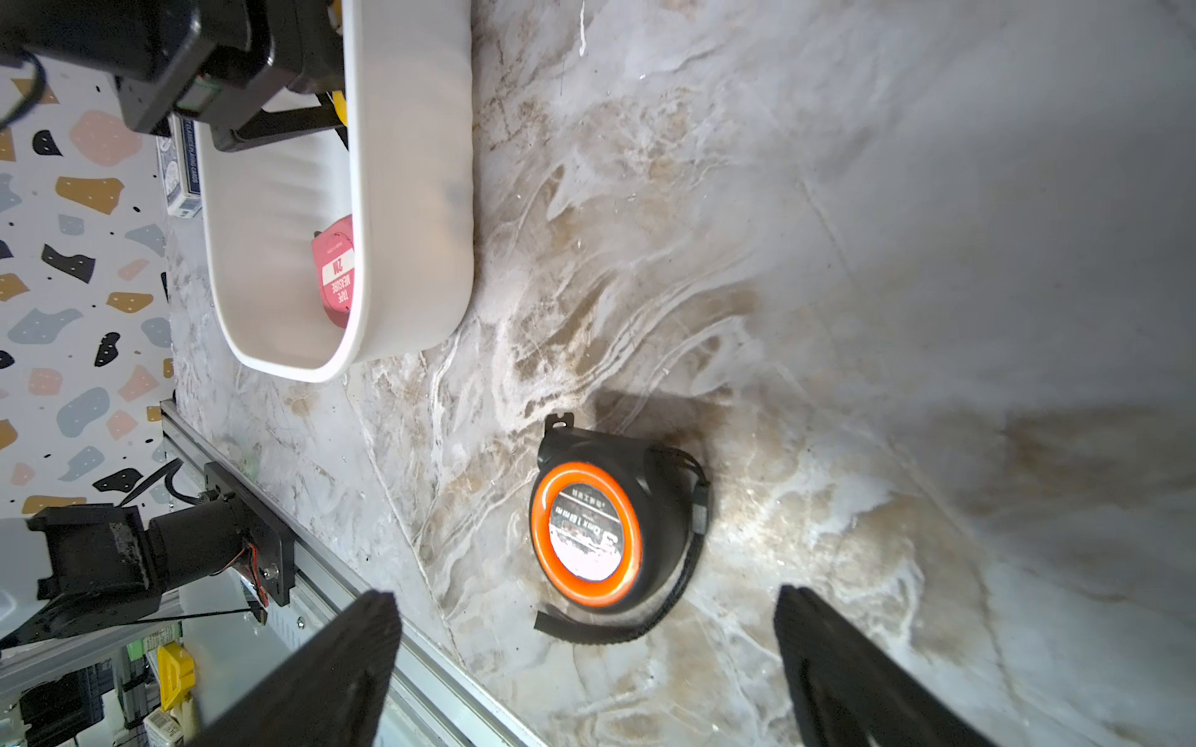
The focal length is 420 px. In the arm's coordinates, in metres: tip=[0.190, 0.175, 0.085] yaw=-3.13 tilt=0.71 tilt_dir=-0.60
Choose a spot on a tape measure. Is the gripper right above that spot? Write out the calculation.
Tape measure: pixel (616, 515)
Where the gripper would land: (679, 529)
Gap right in the image ≈ -0.016 m
Gap up in the image ≈ 0.004 m
Image right, in the arm's axes = (cos(yaw), sin(yaw)) = (cos(-3.13), sin(-3.13)) = (-1.000, -0.012)
Image up, in the arm's axes = (-sin(yaw), cos(yaw)) = (0.012, -1.000)
Move = gap right * image right + gap up * image up = -0.016 * (-1.000, -0.012) + 0.004 * (0.012, -1.000) = (0.016, -0.004) m
Goal = tip + move = (0.190, 0.175) + (0.016, -0.004) = (0.206, 0.171) m
Length of the move = sqrt(0.016^2 + (-0.004)^2) = 0.016 m
Lined up (within 0.02 m)? 0.016 < 0.02, so yes
